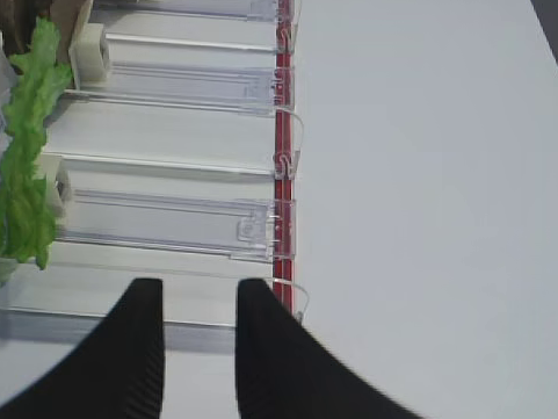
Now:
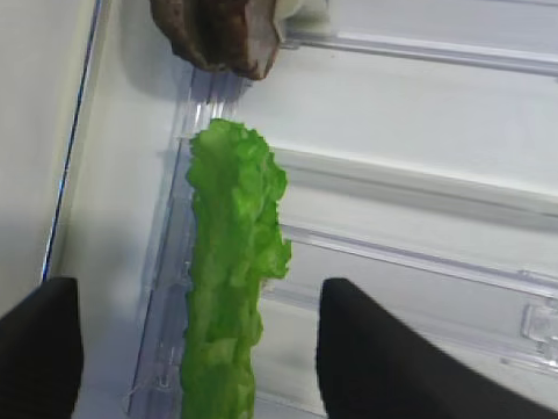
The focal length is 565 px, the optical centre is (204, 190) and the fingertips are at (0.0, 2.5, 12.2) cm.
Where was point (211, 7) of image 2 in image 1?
[30, 6]
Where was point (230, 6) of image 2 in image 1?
[41, 4]
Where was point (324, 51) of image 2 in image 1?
[104, 104]
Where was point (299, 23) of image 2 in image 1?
[87, 81]
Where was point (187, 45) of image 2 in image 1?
[13, 32]
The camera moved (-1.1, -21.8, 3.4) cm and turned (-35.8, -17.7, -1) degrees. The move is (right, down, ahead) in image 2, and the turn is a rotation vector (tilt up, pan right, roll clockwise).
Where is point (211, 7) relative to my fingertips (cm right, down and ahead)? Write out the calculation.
Match in image 1: (30, 6)
Lens distortion: small
Corrected for the turn = (30, 6) rotated by (35.8, 17.7, 1) degrees = (179, -550)
Shift in y = -550 - 7 = -557 px
Pixels from centre = -550 - 190 = -740 px
Depth = (focal length * move down - pixels from centre * move ahead) / shift = (565 * (-21.8) - (-740) * 3.4) / (-557) = (-12317 - (-2516)) / (-557) = -9801 / (-557) = 17.6 cm
Right of the camera = (x - centre x) * depth / focal length = (211 - 204) * 17.6 / 565 = 0.2 cm
Down from the camera = (y - centre y) * depth / focal length = (7 - 190) * 17.6 / 565 = -5.7 cm
From the fingertips = (right, down, depth) - fingertips = (0.2, -5.7, 17.6) - (0.0, 2.5, 12.2) = (0.2, -8.2, 5.4) cm
Between the fingers? no
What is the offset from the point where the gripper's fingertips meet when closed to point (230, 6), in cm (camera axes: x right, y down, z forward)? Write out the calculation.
Match in image 1: (41, 4)
Lens distortion: small
Corrected for the turn = (41, 4) rotated by (35.8, 17.7, 1) degrees = (195, -560)
Shift in y = -560 - 6 = -566 px
Pixels from centre = -560 - 190 = -750 px
Depth = (focal length * move down - pixels from centre * move ahead) / shift = (565 * (-21.8) - (-750) * 3.4) / (-566) = (-12317 - (-2550)) / (-566) = -9767 / (-566) = 17.3 cm
Right of the camera = (x - centre x) * depth / focal length = (230 - 204) * 17.3 / 565 = 0.8 cm
Down from the camera = (y - centre y) * depth / focal length = (6 - 190) * 17.3 / 565 = -5.6 cm
From the fingertips = (right, down, depth) - fingertips = (0.8, -5.6, 17.3) - (0.0, 2.5, 12.2) = (0.8, -8.1, 5.1) cm
Between the fingers? no
